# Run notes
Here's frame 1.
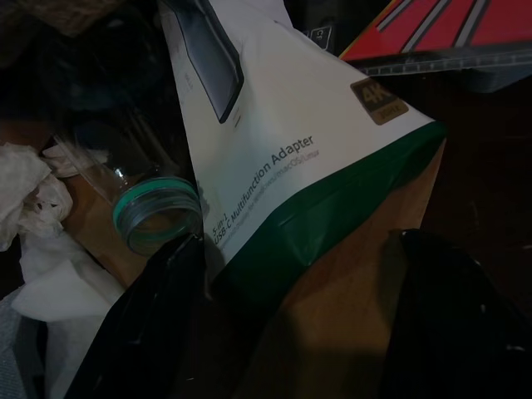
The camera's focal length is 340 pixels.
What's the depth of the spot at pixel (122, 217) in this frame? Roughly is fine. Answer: 0.12 m
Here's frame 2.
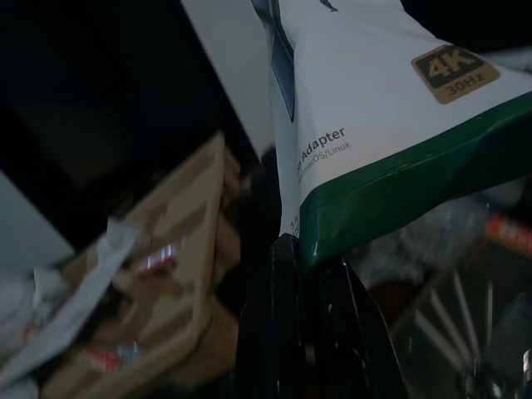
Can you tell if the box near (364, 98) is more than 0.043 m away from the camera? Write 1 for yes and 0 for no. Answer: 1
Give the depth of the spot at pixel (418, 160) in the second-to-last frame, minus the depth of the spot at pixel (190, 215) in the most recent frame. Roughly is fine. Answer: -0.24 m
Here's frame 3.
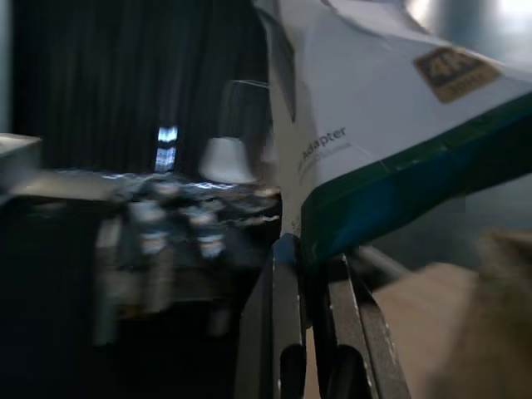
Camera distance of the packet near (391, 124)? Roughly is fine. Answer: 0.08 m
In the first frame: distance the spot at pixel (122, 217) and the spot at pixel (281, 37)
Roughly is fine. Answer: 0.08 m
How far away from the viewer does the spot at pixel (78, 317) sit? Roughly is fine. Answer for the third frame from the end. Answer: 0.11 m
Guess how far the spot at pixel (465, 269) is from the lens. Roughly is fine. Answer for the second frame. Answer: 0.26 m
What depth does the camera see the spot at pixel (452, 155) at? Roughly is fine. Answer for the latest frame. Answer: 0.07 m
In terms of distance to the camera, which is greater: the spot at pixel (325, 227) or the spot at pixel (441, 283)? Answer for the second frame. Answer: the spot at pixel (441, 283)
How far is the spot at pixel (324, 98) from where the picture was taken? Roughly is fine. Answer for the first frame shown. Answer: 0.10 m
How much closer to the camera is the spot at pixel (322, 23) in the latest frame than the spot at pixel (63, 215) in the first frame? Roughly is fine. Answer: 0.04 m
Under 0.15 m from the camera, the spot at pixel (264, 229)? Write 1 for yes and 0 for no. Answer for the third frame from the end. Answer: 1
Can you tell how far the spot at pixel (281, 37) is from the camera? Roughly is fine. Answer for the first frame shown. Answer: 0.11 m
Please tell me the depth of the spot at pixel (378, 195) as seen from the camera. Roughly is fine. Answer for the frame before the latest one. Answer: 0.08 m
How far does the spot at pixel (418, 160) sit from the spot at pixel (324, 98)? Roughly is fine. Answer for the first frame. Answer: 0.03 m
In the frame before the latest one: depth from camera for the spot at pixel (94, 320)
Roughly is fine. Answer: 0.29 m
